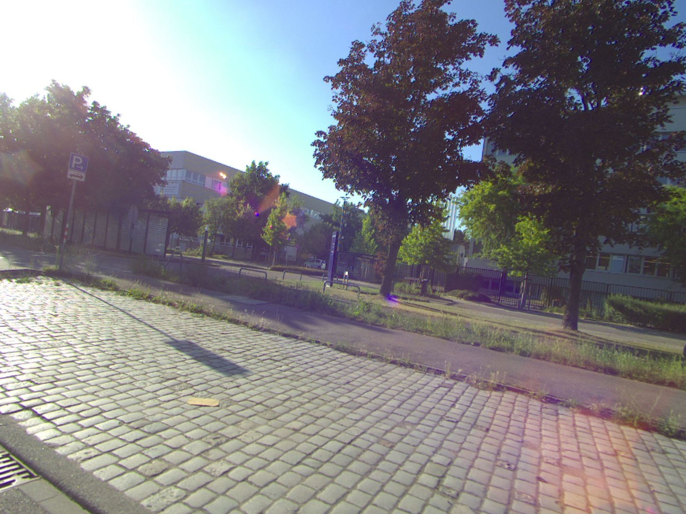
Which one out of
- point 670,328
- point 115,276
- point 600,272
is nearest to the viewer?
point 115,276

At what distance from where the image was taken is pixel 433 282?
34716 mm

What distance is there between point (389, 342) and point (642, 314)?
79.8ft

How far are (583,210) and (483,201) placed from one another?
30.9 metres

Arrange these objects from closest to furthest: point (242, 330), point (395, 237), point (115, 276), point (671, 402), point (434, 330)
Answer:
point (671, 402) < point (242, 330) < point (434, 330) < point (115, 276) < point (395, 237)

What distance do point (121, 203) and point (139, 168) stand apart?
2242 mm

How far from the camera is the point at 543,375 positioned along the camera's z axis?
6689 mm

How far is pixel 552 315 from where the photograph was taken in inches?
1024

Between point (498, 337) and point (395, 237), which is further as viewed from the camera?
point (395, 237)

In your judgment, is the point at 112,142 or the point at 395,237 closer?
the point at 395,237

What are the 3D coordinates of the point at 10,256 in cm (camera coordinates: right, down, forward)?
(-1180, -1, 1441)

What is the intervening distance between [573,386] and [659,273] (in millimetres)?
51325

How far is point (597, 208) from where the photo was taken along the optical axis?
44.0 feet

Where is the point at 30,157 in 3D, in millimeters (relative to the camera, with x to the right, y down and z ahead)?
(-20002, -6108, 26234)

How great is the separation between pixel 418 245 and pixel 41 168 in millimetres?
27025

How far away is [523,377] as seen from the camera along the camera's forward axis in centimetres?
649

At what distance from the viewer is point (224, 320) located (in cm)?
835

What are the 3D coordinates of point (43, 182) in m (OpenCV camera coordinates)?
(-18.60, -4.48, 25.46)

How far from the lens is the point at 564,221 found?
14.4 meters

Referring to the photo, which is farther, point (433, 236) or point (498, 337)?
point (433, 236)

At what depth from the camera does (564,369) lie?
24.4ft

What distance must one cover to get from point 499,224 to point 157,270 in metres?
31.5

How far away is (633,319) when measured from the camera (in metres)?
26.1
